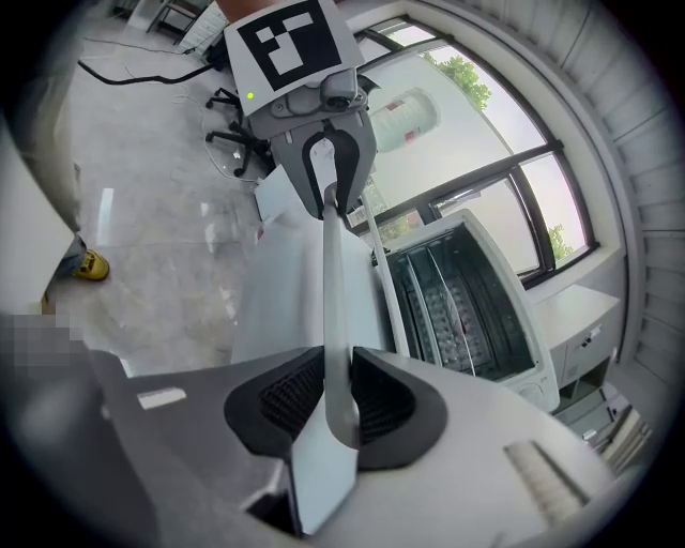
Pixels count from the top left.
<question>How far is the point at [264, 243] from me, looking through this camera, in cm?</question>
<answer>Looks like 20 cm.</answer>
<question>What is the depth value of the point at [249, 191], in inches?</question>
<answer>It's roughly 40 in from the lens.</answer>
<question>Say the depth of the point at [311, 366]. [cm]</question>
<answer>8 cm, roughly.</answer>
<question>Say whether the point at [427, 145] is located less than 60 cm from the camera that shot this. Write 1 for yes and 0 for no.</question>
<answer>0</answer>
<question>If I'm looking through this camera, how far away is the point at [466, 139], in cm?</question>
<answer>88 cm, roughly.</answer>
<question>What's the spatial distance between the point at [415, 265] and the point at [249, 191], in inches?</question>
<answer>It comes to 46 in.</answer>
